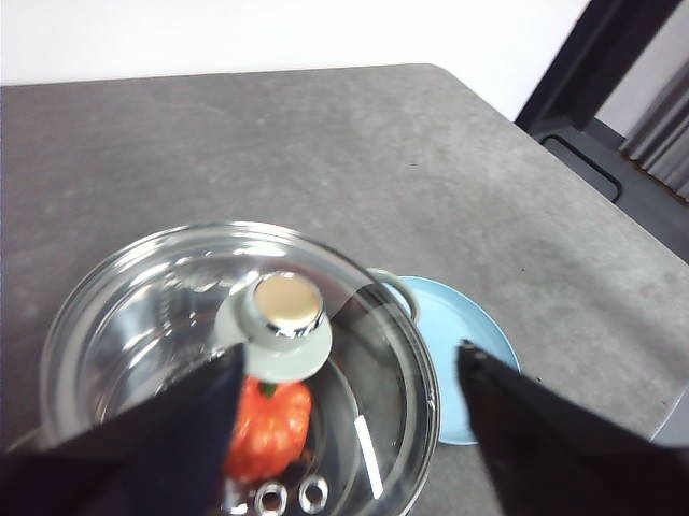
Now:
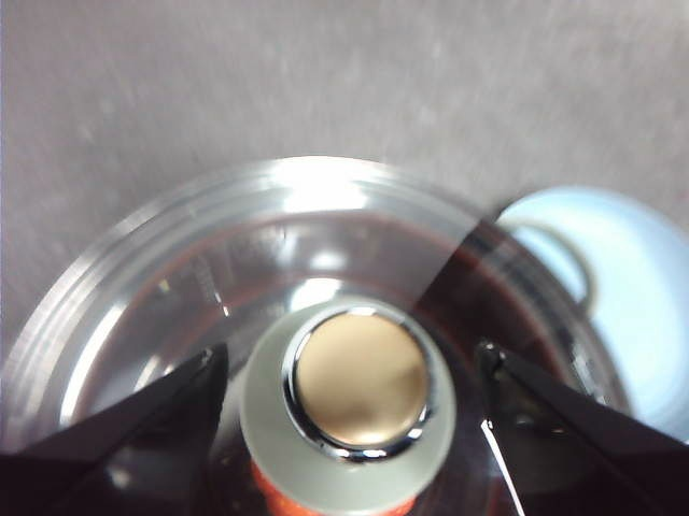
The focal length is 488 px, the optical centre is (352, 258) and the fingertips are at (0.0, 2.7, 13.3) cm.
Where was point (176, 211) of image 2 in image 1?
[162, 239]
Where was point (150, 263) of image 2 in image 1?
[141, 271]
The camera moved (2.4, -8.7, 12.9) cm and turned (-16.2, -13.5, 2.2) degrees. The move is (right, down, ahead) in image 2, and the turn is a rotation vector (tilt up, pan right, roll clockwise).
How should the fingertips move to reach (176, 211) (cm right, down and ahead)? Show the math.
In image 1: (162, 239)
Lens distortion: small
Corrected for the turn = (162, 239) rotated by (16.2, 13.5, -2.2) degrees = (277, 106)
Parallax in y = 106 - 211 = -105 px
Pixels from centre = 106 - 258 = -152 px
Depth = (focal length * move down - pixels from centre * move ahead) / parallax = (488 * (-8.7) - (-152) * 12.9) / (-105) = (-4245.6 - (-1960.8)) / (-105) = -2284.8 / (-105) = 21.8 cm
Right of the camera = (x - centre x) * depth / focal length = (176 - 352) * 21.8 / 488 = -7.9 cm
Down from the camera = (y - centre y) * depth / focal length = (211 - 258) * 21.8 / 488 = -2.1 cm
From the fingertips = (right, down, depth) - fingertips = (-7.9, -2.1, 21.8) - (0.0, 2.7, 13.3) = (-7.9, -4.8, 8.5) cm
Between the fingers? no
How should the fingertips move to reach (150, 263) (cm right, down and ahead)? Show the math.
In image 1: (141, 271)
Lens distortion: small
Corrected for the turn = (141, 271) rotated by (16.2, 13.5, -2.2) degrees = (261, 139)
Parallax in y = 139 - 263 = -124 px
Pixels from centre = 139 - 258 = -119 px
Depth = (focal length * move down - pixels from centre * move ahead) / parallax = (488 * (-8.7) - (-119) * 12.9) / (-124) = (-4245.6 - (-1535.1)) / (-124) = -2710.5 / (-124) = 21.9 cm
Right of the camera = (x - centre x) * depth / focal length = (150 - 352) * 21.9 / 488 = -9.1 cm
Down from the camera = (y - centre y) * depth / focal length = (263 - 258) * 21.9 / 488 = 0.2 cm
From the fingertips = (right, down, depth) - fingertips = (-9.1, 0.2, 21.9) - (0.0, 2.7, 13.3) = (-9.1, -2.5, 8.6) cm
Between the fingers? no
